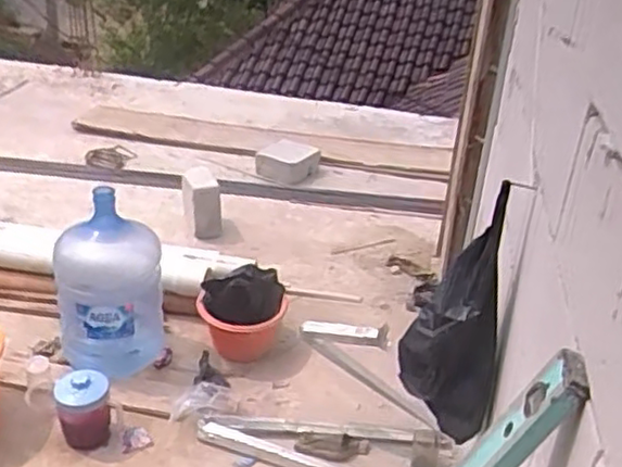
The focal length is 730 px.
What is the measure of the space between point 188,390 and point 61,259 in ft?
1.766

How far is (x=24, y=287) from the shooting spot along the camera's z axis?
252.6cm

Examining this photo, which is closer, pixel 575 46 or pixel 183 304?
pixel 575 46

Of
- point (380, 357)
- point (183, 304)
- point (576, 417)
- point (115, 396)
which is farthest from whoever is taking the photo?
point (183, 304)

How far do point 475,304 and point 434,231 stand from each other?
5.441 ft

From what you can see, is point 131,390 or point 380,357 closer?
point 380,357

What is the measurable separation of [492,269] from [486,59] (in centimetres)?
99.7

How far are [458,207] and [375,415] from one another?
80.0 centimetres

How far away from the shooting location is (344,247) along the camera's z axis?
2.937 meters

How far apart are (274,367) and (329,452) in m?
0.399

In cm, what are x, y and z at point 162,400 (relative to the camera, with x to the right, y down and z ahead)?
(-40.9, 45.8, 200.6)

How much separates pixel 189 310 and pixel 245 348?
0.346m

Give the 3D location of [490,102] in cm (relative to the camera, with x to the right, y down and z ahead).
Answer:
(51.4, -37.5, 210.6)

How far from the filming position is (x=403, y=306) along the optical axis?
2.452 metres

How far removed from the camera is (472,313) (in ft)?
4.139

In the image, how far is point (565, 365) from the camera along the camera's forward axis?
0.758 m

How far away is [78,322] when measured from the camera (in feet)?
6.773

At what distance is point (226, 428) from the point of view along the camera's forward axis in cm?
190.0

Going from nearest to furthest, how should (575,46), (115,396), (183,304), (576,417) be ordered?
(576,417)
(575,46)
(115,396)
(183,304)

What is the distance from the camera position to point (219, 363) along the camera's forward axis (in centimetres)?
219.4

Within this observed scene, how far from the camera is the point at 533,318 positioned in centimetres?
128.1

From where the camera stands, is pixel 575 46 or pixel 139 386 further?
pixel 139 386

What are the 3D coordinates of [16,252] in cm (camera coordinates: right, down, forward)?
(-103.5, 6.7, 256.6)
